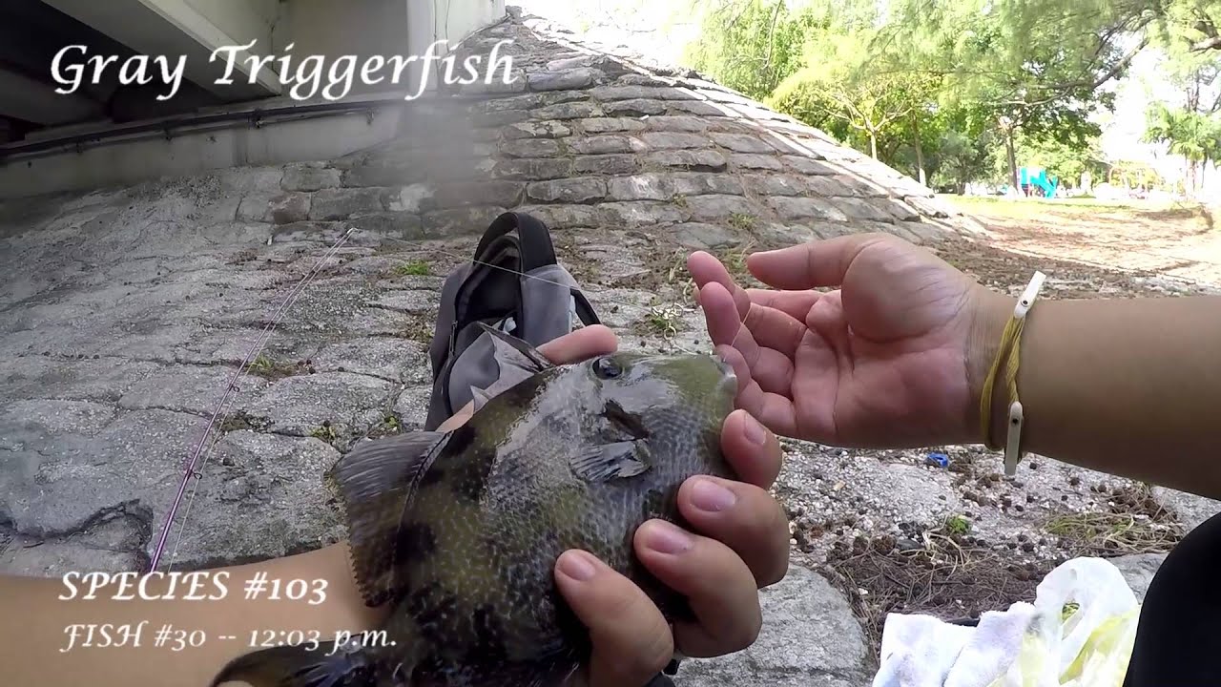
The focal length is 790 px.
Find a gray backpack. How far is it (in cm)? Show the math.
Location: (508, 308)
Endpoints: (493, 220), (648, 686)
Apparent size = sqrt((648 - 493)^2 + (686 - 220)^2) = 491 px
Actual size: about 43.3 cm
Depth = focal length * actual size / apparent size = 790 * 43.3 / 491 = 69.7 cm
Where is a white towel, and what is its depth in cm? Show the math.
Location: (950, 649)
Endpoints: (881, 661), (1033, 621)
Apparent size = sqrt((1033 - 881)^2 + (661 - 621)^2) = 157 px
Actual size: about 13.1 cm
Depth = focal length * actual size / apparent size = 790 * 13.1 / 157 = 65.9 cm
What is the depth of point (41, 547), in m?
0.726
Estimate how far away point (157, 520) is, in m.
0.756
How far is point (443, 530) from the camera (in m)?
0.420
